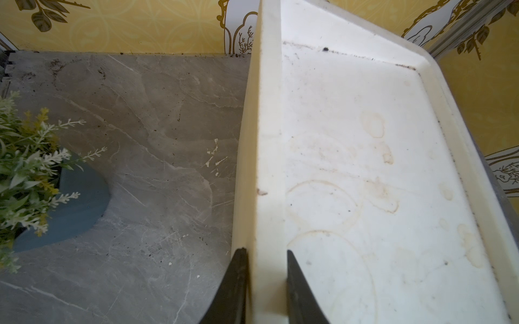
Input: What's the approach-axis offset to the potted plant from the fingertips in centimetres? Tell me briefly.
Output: 7.0 cm from the fingertips.
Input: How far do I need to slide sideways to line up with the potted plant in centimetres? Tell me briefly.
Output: Should be 20.9 cm to the left.
